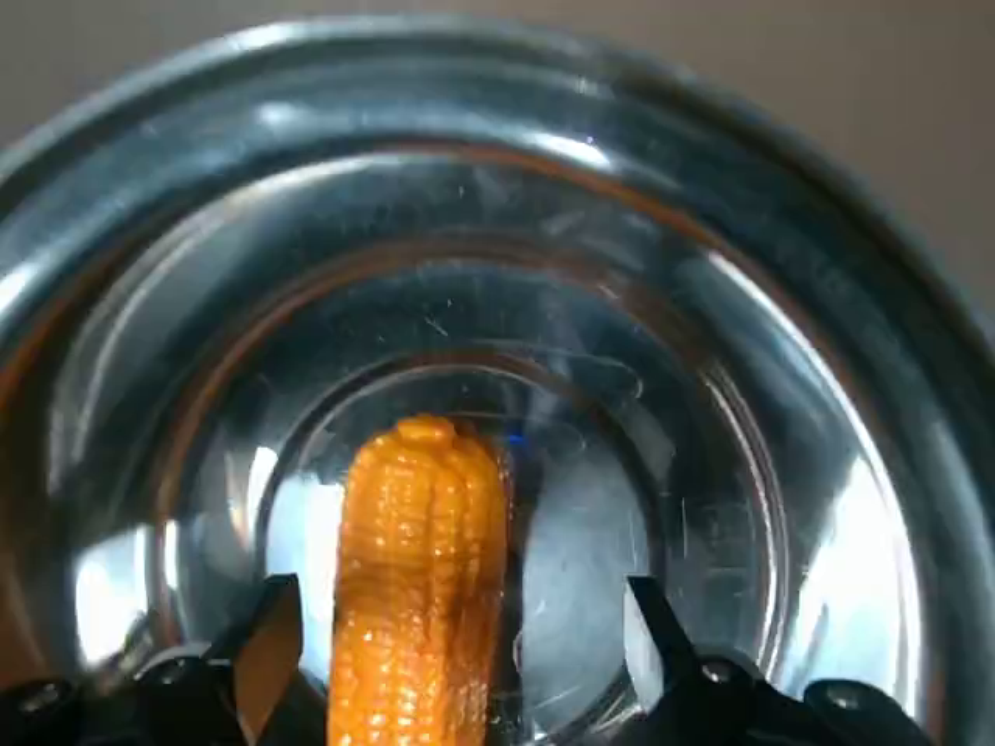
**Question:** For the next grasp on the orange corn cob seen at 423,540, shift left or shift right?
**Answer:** Left.

